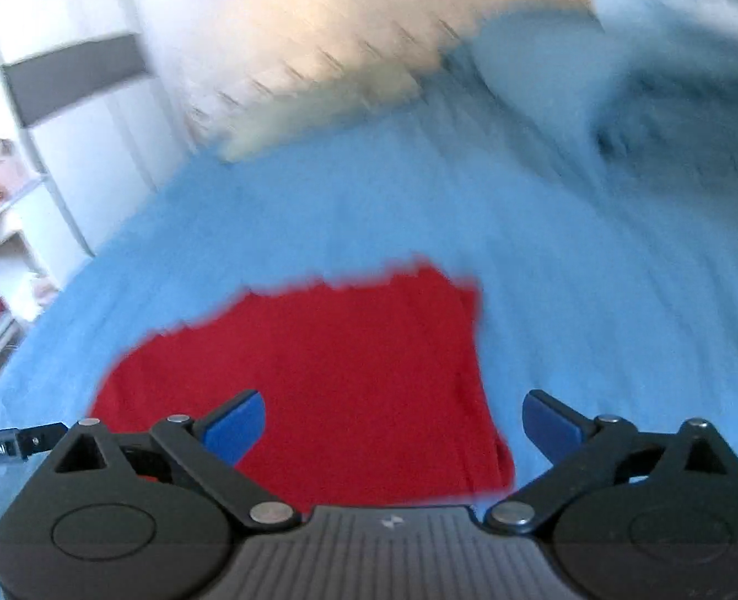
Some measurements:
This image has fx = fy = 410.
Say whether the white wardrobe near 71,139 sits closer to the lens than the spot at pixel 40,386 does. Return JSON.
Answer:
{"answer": false}
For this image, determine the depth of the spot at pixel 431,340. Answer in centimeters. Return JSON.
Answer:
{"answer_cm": 33.8}
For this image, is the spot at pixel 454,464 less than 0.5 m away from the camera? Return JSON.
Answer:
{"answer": true}
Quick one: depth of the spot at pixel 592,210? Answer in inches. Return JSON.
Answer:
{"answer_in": 16.2}
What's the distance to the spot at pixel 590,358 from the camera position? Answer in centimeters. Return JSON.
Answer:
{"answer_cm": 28.0}
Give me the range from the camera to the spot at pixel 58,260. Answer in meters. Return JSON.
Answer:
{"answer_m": 1.056}
